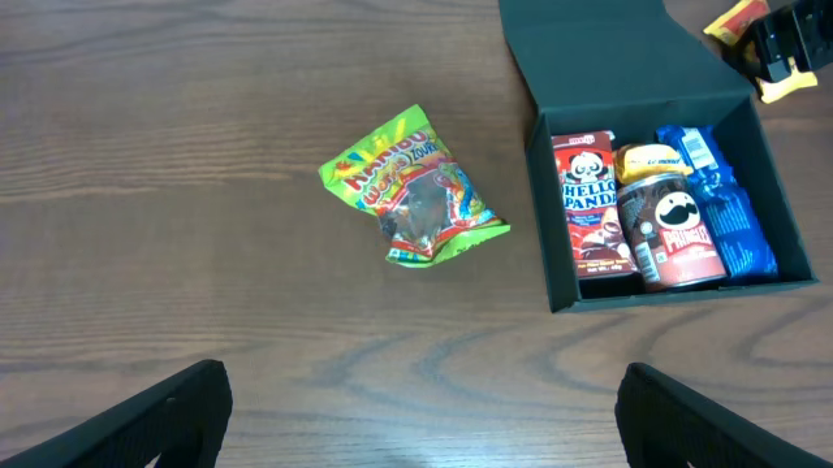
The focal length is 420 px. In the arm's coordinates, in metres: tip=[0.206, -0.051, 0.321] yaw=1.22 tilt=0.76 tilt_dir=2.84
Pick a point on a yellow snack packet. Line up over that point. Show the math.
Yellow snack packet: at (643, 161)
Where the gripper would land: (430, 369)
Offset right in the image ≈ 0.203 m
Offset up in the image ≈ 0.190 m
Image right, in the arm's axes = (cos(yaw), sin(yaw)) = (cos(1.22), sin(1.22)) = (0.344, 0.939)
Image up, in the arm's axes = (-sin(yaw), cos(yaw)) = (-0.939, 0.344)
Move = offset right × image right + offset up × image up = 0.203 × (0.344, 0.939) + 0.190 × (-0.939, 0.344) = (-0.109, 0.256) m
New position = tip + move = (0.206, -0.051) + (-0.109, 0.256) = (0.097, 0.205) m
Distance to move = √((-0.109)² + 0.256²) = 0.278 m
Lined up already (within 0.02 m)? 0.278 ≥ 0.02, so no
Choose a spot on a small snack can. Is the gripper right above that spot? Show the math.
Small snack can: at (678, 259)
Where the gripper would land: (430, 369)
Offset right in the image ≈ 0.214 m
Offset up in the image ≈ 0.093 m
Image right, in the arm's axes = (cos(yaw), sin(yaw)) = (cos(1.22), sin(1.22)) = (0.344, 0.939)
Image up, in the arm's axes = (-sin(yaw), cos(yaw)) = (-0.939, 0.344)
Move = offset right × image right + offset up × image up = 0.214 × (0.344, 0.939) + 0.093 × (-0.939, 0.344) = (-0.014, 0.233) m
New position = tip + move = (0.206, -0.051) + (-0.014, 0.233) = (0.192, 0.182) m
Distance to move = √((-0.014)² + 0.233²) = 0.233 m
Lined up (within 0.02 m)? 0.233 ≥ 0.02, so no
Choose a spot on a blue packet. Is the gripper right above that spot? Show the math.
Blue packet: at (721, 199)
Where the gripper would land: (430, 369)
Offset right in the image ≈ 0.272 m
Offset up in the image ≈ 0.154 m
Image right, in the arm's axes = (cos(yaw), sin(yaw)) = (cos(1.22), sin(1.22)) = (0.344, 0.939)
Image up, in the arm's axes = (-sin(yaw), cos(yaw)) = (-0.939, 0.344)
Move = offset right × image right + offset up × image up = 0.272 × (0.344, 0.939) + 0.154 × (-0.939, 0.344) = (-0.051, 0.308) m
New position = tip + move = (0.206, -0.051) + (-0.051, 0.308) = (0.155, 0.257) m
Distance to move = √((-0.051)² + 0.308²) = 0.312 m
Lined up (within 0.02 m)? 0.312 ≥ 0.02, so no
